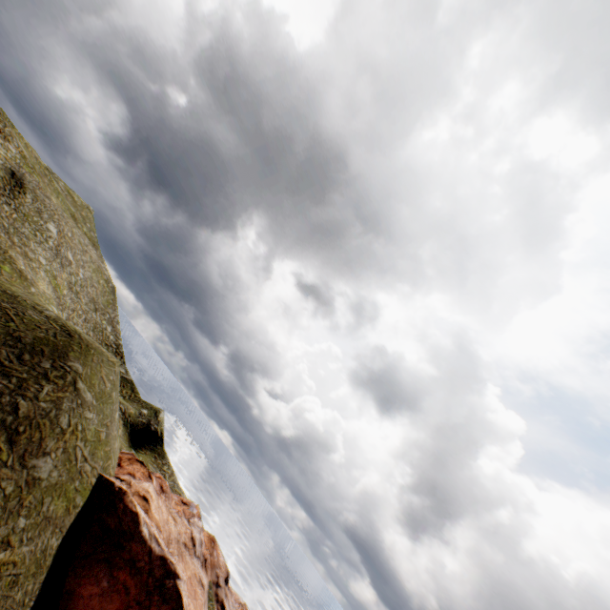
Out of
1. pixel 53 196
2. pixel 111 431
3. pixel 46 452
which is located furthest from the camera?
pixel 53 196

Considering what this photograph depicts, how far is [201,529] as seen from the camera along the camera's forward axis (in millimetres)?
32969

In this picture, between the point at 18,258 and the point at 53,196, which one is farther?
the point at 53,196

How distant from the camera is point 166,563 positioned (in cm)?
2184

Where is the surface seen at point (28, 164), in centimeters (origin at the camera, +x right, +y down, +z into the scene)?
(-4315, -2191, 4753)

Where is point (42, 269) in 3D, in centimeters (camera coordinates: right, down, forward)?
(-3183, -433, 3697)

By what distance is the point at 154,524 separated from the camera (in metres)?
24.4

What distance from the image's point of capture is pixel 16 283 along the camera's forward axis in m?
28.2

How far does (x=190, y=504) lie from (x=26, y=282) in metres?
29.6

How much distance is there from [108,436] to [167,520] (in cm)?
1035

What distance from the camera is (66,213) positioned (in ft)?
188

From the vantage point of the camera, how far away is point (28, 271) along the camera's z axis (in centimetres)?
3294

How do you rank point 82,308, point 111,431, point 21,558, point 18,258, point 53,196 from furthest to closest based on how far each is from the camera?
point 53,196, point 82,308, point 18,258, point 111,431, point 21,558

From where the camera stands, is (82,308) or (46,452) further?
(82,308)

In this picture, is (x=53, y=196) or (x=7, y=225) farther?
(x=53, y=196)

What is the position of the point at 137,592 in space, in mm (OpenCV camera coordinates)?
(-11217, 19271, 20453)

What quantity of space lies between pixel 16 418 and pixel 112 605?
43.7 feet

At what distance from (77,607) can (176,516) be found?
12.1m

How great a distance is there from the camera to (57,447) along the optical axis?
1978 cm

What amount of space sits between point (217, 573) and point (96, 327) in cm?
3841

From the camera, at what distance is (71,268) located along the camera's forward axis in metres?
45.8

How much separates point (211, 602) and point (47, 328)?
108ft

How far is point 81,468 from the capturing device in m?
21.5
